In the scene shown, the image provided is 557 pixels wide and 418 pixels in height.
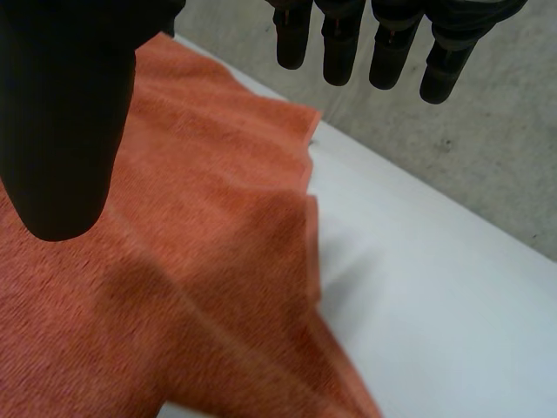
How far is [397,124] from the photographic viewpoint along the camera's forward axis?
606 millimetres

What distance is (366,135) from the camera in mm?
639

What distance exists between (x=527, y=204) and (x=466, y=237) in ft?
0.510

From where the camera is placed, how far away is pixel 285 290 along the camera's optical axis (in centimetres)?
19.9

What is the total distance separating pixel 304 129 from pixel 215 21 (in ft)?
1.579

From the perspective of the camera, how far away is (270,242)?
22.6 centimetres

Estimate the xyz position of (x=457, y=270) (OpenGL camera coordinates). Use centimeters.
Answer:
(19.1, -6.8, -35.8)

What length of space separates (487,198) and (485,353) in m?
0.371

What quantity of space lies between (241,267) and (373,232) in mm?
185

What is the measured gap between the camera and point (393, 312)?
255mm

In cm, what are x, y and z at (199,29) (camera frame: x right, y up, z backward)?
(-17.8, 41.7, -80.4)

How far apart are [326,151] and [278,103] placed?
0.108 m

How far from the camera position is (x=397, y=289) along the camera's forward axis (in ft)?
0.919

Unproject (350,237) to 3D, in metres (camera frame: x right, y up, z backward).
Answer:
(0.069, -0.029, -0.319)

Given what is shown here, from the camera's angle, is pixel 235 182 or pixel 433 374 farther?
pixel 235 182

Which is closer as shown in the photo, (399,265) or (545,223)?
(399,265)

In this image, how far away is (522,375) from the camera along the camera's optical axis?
25.3 centimetres

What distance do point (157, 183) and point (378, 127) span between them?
0.482m

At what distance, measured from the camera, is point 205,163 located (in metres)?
0.300

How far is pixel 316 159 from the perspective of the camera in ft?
1.513

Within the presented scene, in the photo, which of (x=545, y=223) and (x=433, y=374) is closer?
(x=433, y=374)

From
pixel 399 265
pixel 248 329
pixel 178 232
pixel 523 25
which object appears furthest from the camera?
pixel 523 25

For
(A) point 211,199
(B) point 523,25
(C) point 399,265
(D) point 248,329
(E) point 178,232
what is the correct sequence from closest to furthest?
(D) point 248,329, (E) point 178,232, (A) point 211,199, (C) point 399,265, (B) point 523,25
